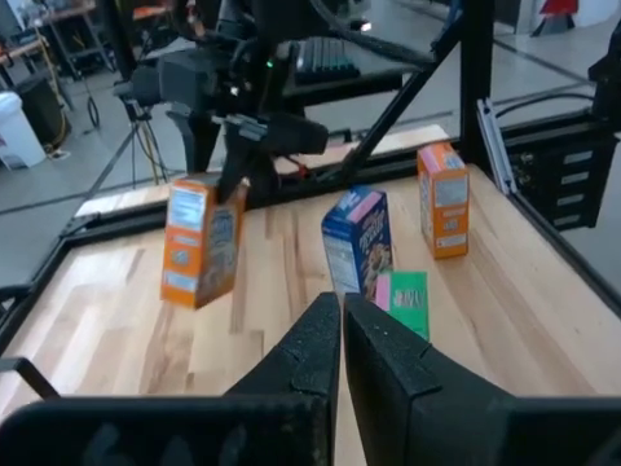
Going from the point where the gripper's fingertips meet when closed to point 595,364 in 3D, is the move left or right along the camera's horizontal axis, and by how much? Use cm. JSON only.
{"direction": "right", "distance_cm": 25.2}

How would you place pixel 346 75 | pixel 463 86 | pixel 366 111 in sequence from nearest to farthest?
1. pixel 463 86
2. pixel 346 75
3. pixel 366 111

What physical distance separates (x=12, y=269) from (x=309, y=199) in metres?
2.397

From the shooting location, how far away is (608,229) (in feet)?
5.875

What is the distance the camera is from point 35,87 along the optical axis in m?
3.918

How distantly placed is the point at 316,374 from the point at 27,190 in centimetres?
394.6

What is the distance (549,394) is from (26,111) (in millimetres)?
4640

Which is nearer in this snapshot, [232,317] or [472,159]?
[232,317]

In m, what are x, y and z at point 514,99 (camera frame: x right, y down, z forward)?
(1.461, -0.961, 3.026)

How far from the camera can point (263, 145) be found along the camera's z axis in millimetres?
362

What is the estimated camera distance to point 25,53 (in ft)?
14.270

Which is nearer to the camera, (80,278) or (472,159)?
(80,278)

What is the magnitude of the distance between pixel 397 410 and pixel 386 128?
63.8cm

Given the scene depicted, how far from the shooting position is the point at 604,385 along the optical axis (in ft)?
1.199

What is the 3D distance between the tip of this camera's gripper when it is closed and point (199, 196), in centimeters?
29.5

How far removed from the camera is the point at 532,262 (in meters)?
0.503

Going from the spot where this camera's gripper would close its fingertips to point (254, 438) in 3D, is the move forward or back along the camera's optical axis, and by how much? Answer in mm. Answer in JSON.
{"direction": "back", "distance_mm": 74}

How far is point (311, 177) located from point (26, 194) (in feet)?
11.038

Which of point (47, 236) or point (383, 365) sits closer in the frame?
point (383, 365)

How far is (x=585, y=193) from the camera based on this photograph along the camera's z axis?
74.2 cm

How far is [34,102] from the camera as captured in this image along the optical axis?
3.817m

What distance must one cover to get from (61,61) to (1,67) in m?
1.011

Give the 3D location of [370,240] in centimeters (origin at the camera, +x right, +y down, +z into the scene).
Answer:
(6.5, 0.8, 45.9)

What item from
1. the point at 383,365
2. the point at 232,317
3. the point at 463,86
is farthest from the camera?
the point at 463,86

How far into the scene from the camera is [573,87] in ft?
9.786

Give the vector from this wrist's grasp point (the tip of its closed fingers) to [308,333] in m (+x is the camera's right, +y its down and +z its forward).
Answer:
(-0.008, -0.001, -0.030)

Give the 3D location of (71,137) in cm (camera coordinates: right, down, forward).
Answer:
(-243.3, -96.8, 420.3)
